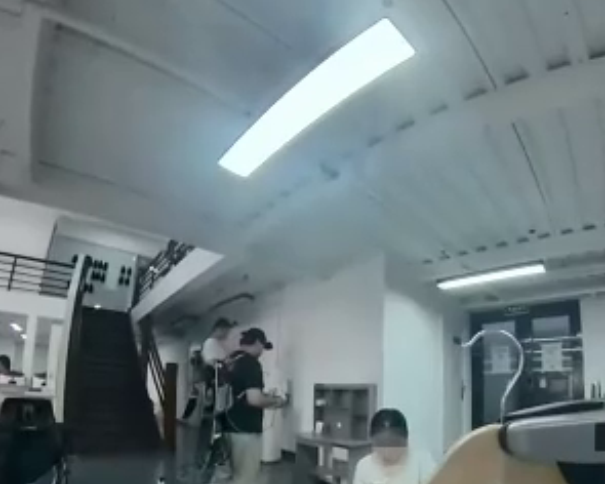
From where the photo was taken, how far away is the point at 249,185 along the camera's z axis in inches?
108.92

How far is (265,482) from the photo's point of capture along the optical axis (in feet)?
8.730

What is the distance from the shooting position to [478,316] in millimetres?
4408

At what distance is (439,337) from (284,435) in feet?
8.265

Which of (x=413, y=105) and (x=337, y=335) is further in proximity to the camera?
(x=337, y=335)

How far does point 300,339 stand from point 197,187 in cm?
222.2

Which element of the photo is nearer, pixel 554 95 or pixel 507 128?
pixel 554 95

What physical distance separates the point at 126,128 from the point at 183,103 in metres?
0.514

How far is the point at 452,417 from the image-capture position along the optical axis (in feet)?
11.525

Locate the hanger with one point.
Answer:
(485, 464)

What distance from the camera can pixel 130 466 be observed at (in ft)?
9.532

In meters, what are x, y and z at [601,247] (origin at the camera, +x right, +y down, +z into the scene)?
(2.871, -0.200, 2.253)

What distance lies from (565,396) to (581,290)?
61.90 inches

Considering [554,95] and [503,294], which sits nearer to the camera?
[554,95]

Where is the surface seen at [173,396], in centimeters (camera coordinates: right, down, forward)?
(-197.8, 208.2, 409.9)

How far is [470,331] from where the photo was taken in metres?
4.377

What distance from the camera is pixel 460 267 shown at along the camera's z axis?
3328mm

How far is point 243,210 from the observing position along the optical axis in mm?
3109
